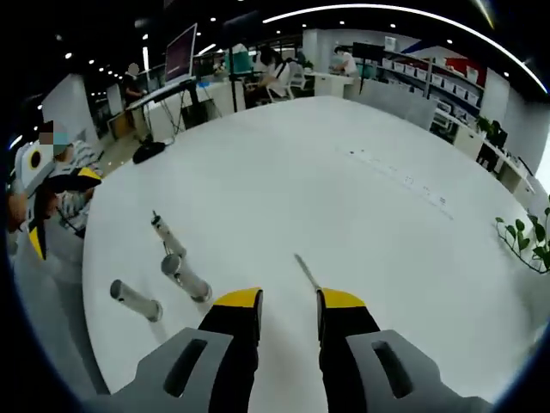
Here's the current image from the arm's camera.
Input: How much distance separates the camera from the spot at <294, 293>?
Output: 16.7 cm
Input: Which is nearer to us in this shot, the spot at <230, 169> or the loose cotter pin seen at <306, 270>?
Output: The loose cotter pin seen at <306, 270>
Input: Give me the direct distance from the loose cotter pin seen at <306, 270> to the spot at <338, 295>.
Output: 9.7 cm
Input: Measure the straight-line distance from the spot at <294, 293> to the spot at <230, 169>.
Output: 24.8 cm
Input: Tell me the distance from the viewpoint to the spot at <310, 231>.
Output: 22.2 cm
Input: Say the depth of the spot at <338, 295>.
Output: 8.8 cm
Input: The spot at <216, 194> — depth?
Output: 27.4 cm
